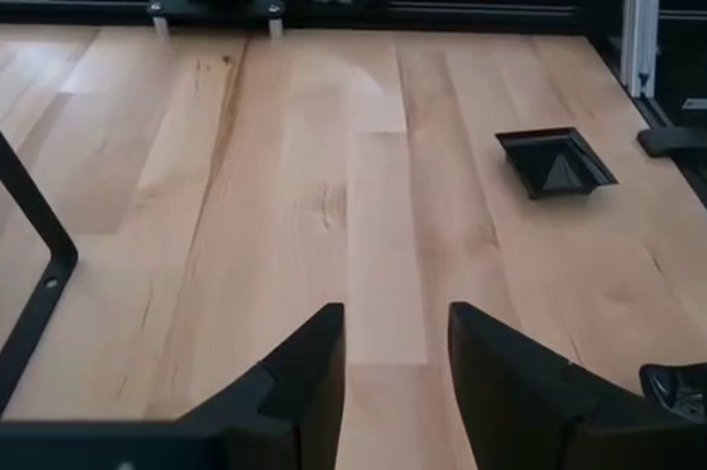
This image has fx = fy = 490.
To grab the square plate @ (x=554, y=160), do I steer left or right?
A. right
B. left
A
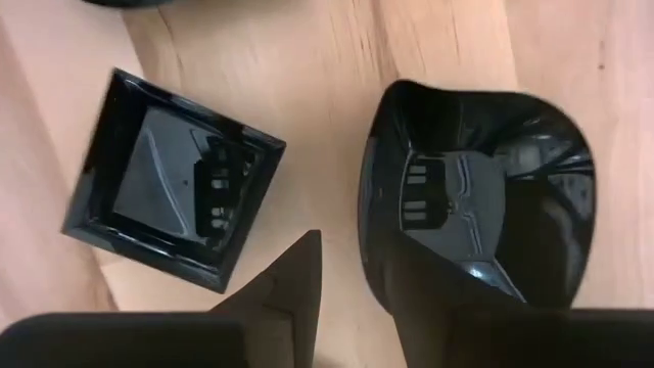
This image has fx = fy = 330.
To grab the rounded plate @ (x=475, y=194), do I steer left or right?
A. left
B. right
B
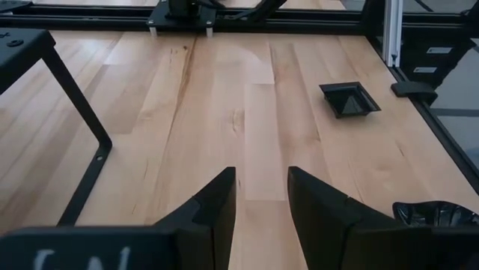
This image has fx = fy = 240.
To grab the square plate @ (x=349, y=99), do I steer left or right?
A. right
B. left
A
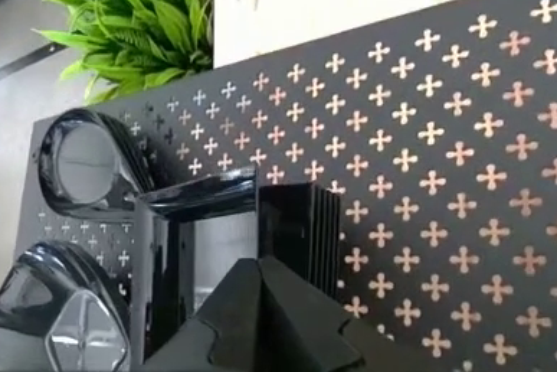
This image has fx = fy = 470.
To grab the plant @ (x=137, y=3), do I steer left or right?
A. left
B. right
A
